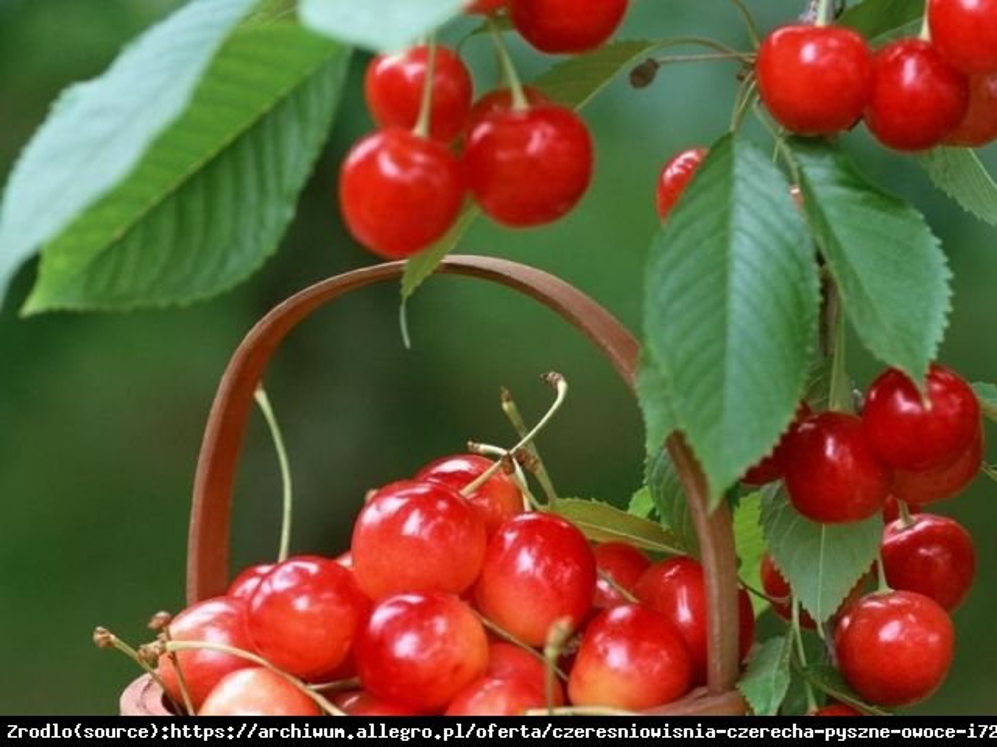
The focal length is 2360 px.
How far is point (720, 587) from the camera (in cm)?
39.6
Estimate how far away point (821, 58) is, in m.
0.382
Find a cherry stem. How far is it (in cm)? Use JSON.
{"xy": [260, 663], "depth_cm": 40.9}
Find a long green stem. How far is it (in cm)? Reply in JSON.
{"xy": [284, 473], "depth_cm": 45.8}
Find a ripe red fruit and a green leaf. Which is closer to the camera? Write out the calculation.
Ripe red fruit: pixel (416, 540), depth ≈ 41.3 cm
Green leaf: pixel (729, 313), depth ≈ 37.0 cm
Depths: 37.0 < 41.3
Closer: green leaf
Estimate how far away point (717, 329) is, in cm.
36.9
